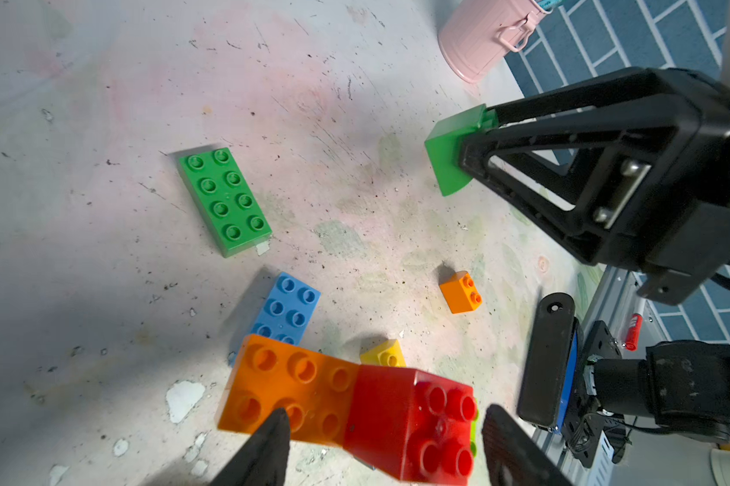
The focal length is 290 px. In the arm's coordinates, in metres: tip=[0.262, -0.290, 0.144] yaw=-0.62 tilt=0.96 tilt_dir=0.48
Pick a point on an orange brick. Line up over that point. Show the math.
Orange brick: pixel (288, 377)
Spot straight below the gripper: (348, 401)
Offset right in the picture ≈ -0.023 m
Offset up in the picture ≈ 0.010 m
Picture right, in the arm's axes = (cos(yaw), sin(yaw)) = (cos(-0.62), sin(-0.62)) = (0.814, -0.581)
Picture up, in the arm's axes = (-sin(yaw), cos(yaw)) = (0.581, 0.814)
Move = offset right · picture right + offset up · picture up = -0.023 · (0.814, -0.581) + 0.010 · (0.581, 0.814) = (-0.013, 0.022) m
Goal = tip + move = (0.262, -0.290) + (-0.013, 0.022) = (0.249, -0.268) m
Distance to move = √((-0.013)² + 0.022²) = 0.026 m
Lined up already (within 0.02 m)? 0.026 ≥ 0.02, so no
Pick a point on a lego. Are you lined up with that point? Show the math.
Lego: pixel (211, 174)
Spot straight below the gripper: (348, 401)
Offset right in the picture ≈ -0.066 m
Offset up in the picture ≈ 0.123 m
Picture right, in the arm's axes = (cos(yaw), sin(yaw)) = (cos(-0.62), sin(-0.62)) = (0.814, -0.581)
Picture up, in the arm's axes = (-sin(yaw), cos(yaw)) = (0.581, 0.814)
Move = offset right · picture right + offset up · picture up = -0.066 · (0.814, -0.581) + 0.123 · (0.581, 0.814) = (0.018, 0.138) m
Goal = tip + move = (0.262, -0.290) + (0.018, 0.138) = (0.280, -0.152) m
Distance to move = √(0.018² + 0.138²) = 0.139 m
Lined up (within 0.02 m)? 0.139 ≥ 0.02, so no
